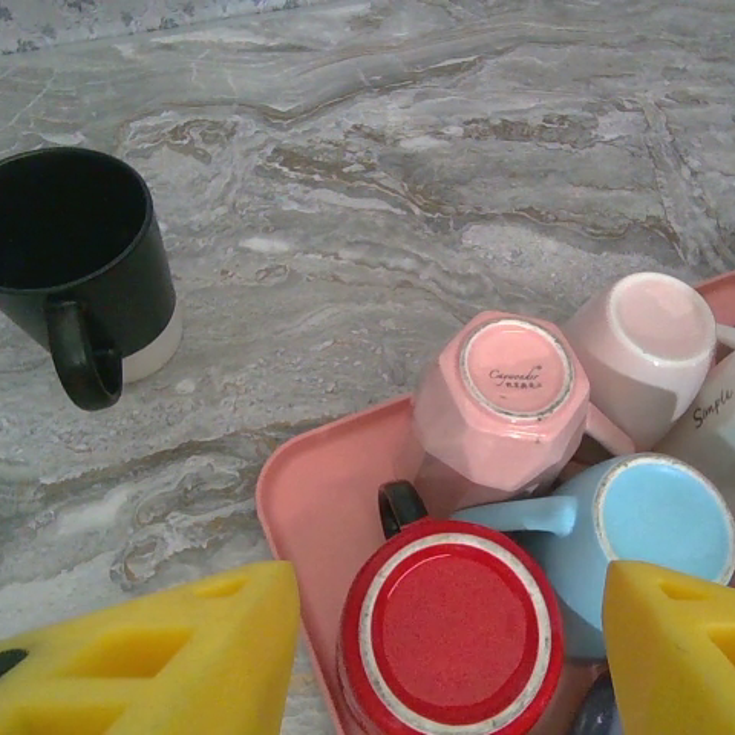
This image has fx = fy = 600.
Query: alignment move for the black mug located at column 52, row 230? [cm] Format: JSON Use signs: + is right and down.
Result: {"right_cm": -20.5, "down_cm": -0.4}
Query: side-to-side offset of the light blue mug located at column 651, row 509 from fingertips
[cm] Format: JSON Positive means right.
Result: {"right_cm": 7.7}
Query: Looking at this frame, how far are the fingertips from the handle located at column 86, row 356? [cm] Format: JSON
Result: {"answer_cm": 22.9}
